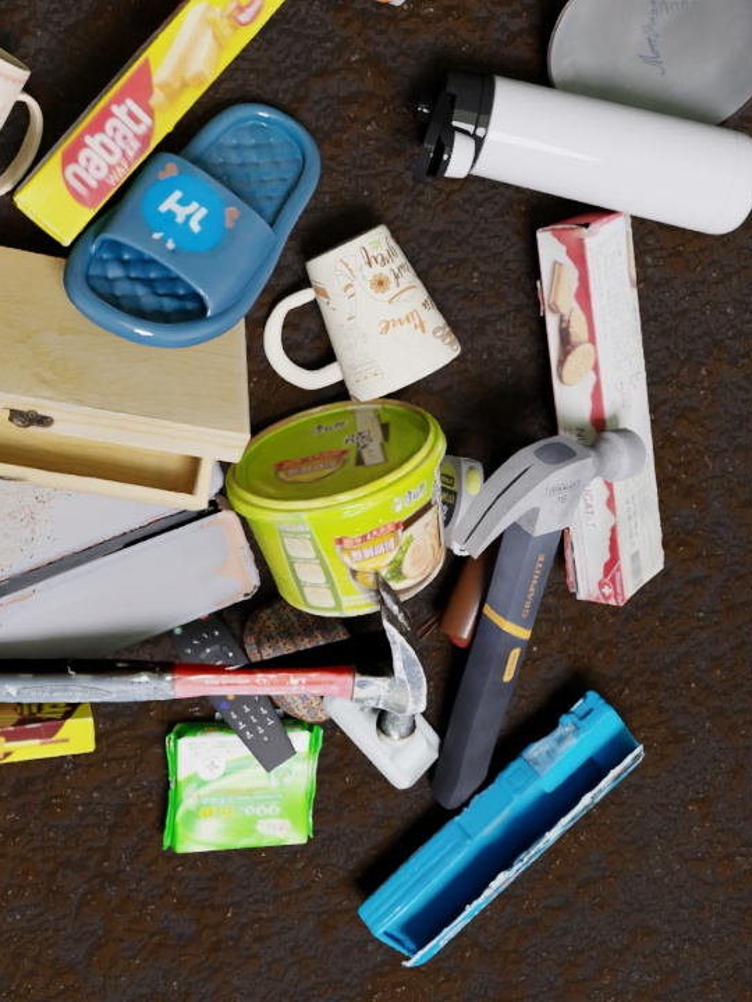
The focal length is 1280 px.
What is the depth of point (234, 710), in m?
0.89
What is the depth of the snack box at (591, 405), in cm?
91.3
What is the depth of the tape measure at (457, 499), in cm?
90.2
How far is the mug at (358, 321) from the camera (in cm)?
85.5
